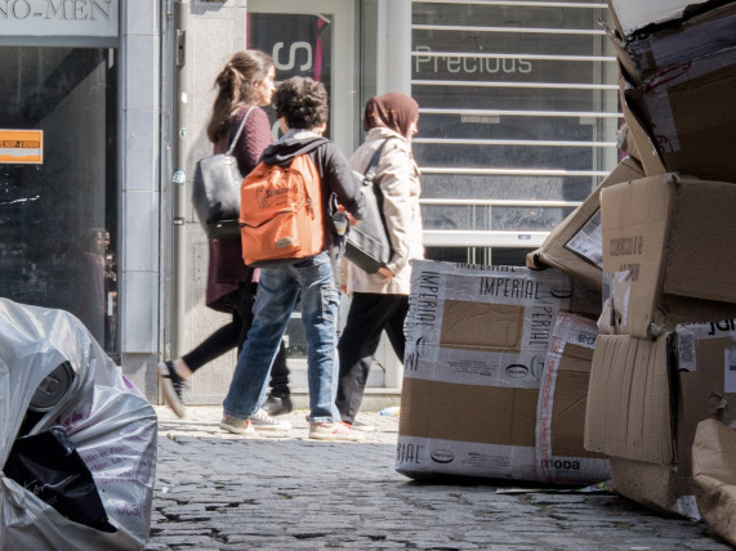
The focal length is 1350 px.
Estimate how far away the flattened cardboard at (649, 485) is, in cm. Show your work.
Edges: (609, 474), (695, 496)
True span ~ 27.4 cm
Apparent span = sqrt((695 - 609)**2 + (496 - 474)**2) = 89 px
Depth = focal length * true span / apparent span = 1350 * 27.4 / 89 = 415.6 cm
